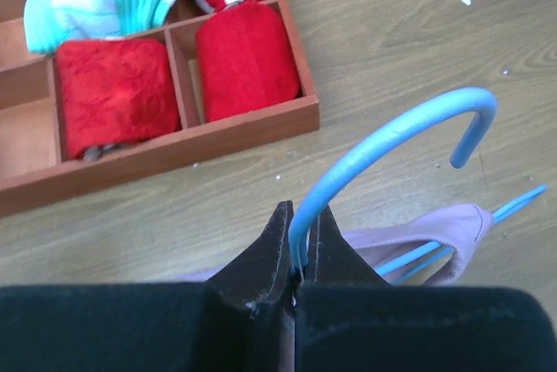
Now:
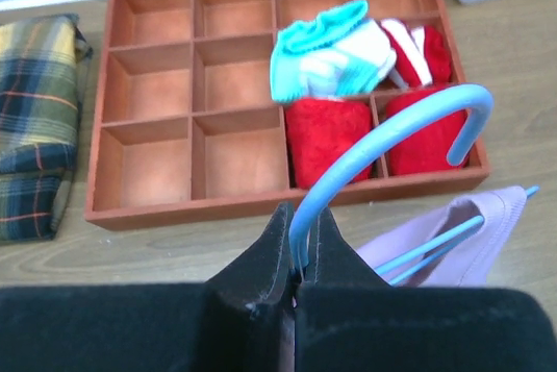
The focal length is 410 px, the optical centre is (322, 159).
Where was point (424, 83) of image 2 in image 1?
[231, 2]
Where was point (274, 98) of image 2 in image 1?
[31, 48]
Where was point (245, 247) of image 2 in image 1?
[41, 244]
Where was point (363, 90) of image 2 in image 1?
[152, 22]
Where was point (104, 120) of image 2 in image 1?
out of view
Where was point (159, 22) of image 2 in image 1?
out of view
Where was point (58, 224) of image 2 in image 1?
out of view
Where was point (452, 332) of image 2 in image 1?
on the gripper
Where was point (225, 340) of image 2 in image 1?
on the gripper
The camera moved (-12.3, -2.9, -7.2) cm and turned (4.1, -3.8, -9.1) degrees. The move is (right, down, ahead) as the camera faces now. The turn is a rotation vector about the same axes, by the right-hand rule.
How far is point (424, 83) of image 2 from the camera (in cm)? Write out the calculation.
In image 1: (231, 2)
Lens distortion: small
Corrected for the turn = (231, 2) rotated by (-4.1, 3.8, 9.1) degrees = (284, 26)
Parallax in x = 284 - 424 = -140 px
Pixels from centre = 284 - 322 = -38 px
Depth = (focal length · move right - pixels from centre · move ahead) / parallax = (410 · (-12.3) - (-38) · (-7.2)) / (-140) = (-5043 - 273.6) / (-140) = -5316.6 / (-140) = 38.0 cm
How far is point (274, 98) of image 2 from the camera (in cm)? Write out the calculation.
In image 1: (31, 48)
Lens distortion: small
Corrected for the turn = (31, 48) rotated by (-4.1, 3.8, 9.1) degrees = (92, 43)
Parallax in x = 92 - 274 = -182 px
Pixels from centre = 92 - 322 = -230 px
Depth = (focal length · move right - pixels from centre · move ahead) / parallax = (410 · (-12.3) - (-230) · (-7.2)) / (-182) = (-5043 - 1656) / (-182) = -6699 / (-182) = 36.8 cm
